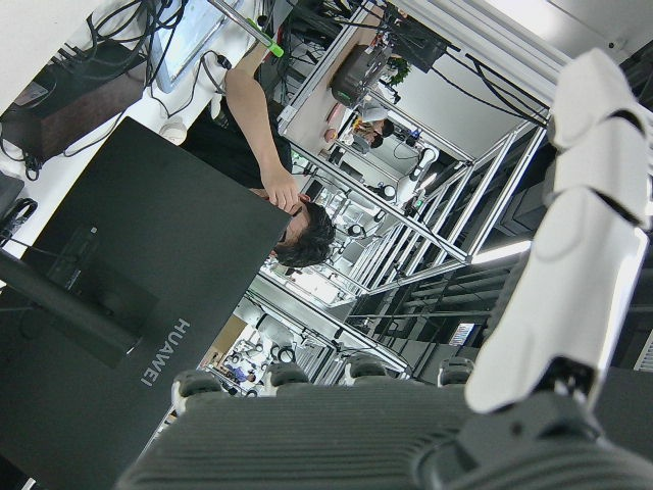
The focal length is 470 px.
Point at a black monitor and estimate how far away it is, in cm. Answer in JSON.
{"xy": [164, 242], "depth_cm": 70.6}
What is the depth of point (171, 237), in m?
0.71
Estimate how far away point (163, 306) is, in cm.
69.2
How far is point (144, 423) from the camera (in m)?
0.68
